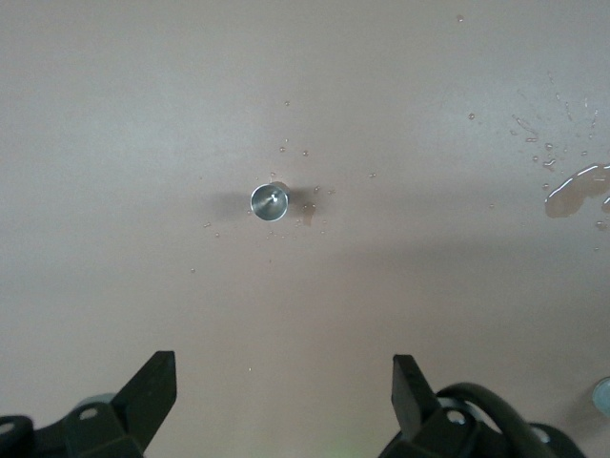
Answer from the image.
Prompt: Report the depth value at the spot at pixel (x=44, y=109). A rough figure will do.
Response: 57 cm.

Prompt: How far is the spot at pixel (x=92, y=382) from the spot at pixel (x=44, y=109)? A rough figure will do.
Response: 47 cm.

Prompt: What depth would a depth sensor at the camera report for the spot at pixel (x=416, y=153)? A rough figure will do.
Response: 58 cm.

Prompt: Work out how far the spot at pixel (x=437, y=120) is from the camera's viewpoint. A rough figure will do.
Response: 57 cm.

